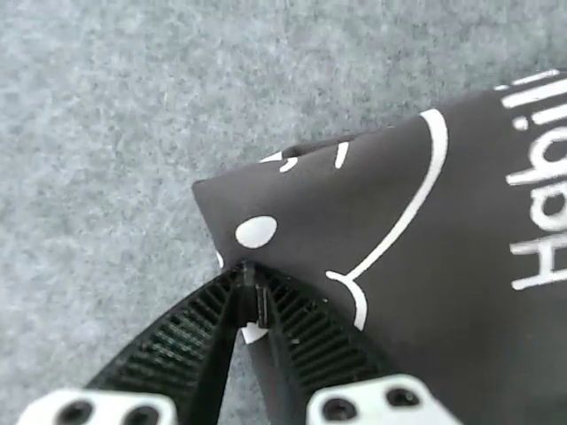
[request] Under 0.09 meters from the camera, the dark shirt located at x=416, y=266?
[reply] No
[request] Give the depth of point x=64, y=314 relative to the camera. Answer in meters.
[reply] In camera coordinates, point x=64, y=314 has a depth of 0.13 meters.
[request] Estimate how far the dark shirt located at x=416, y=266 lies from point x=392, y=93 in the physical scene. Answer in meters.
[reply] The 3D distance between point x=392, y=93 and the dark shirt located at x=416, y=266 comes to 0.06 meters.
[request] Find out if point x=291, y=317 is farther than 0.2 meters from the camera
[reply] No
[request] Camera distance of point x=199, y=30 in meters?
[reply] Along the camera's viewing axis, point x=199, y=30 is 0.13 meters out.
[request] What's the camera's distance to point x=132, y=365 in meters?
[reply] Seen from the camera, point x=132, y=365 lies at a depth of 0.09 meters.
